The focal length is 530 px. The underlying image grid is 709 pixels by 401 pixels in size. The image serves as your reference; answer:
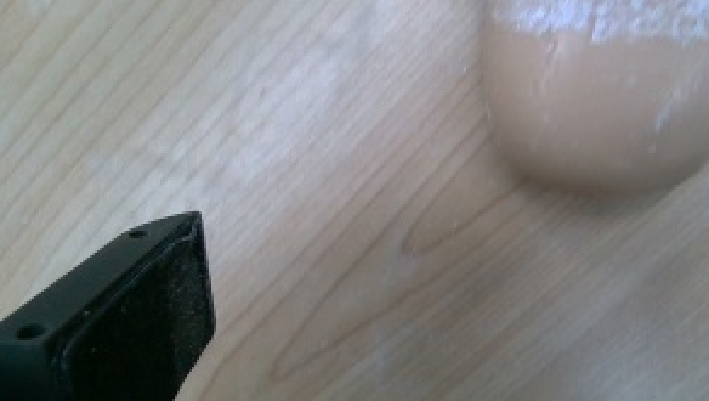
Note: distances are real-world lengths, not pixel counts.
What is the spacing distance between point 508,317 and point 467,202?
32mm

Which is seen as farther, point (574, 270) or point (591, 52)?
point (574, 270)

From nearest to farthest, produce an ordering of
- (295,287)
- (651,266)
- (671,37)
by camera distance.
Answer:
(671,37)
(651,266)
(295,287)

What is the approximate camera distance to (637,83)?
9.8 cm

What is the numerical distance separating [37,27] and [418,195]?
0.112 m

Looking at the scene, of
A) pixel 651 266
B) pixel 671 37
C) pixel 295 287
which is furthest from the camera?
pixel 295 287

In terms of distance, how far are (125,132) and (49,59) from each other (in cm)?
2.8

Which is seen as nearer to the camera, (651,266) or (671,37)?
(671,37)

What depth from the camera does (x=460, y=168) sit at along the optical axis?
133mm

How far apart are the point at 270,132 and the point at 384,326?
60 mm

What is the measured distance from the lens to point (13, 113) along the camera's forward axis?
15.6cm

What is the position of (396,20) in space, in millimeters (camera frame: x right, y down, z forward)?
(11, -45, 132)

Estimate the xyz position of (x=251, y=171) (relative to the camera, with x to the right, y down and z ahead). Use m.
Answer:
(-0.027, -0.008, 0.144)

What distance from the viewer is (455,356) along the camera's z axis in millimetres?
138

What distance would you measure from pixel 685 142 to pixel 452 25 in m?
0.061

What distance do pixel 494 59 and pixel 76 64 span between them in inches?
4.38

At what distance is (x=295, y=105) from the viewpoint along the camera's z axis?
0.458 ft

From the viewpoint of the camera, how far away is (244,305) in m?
0.148

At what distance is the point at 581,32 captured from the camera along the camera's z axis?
0.326ft

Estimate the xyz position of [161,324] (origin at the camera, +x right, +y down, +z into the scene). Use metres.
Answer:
(-0.028, 0.018, 0.079)

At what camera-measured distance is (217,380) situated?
0.500ft

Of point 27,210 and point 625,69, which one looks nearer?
point 625,69

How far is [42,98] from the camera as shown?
15.4 centimetres
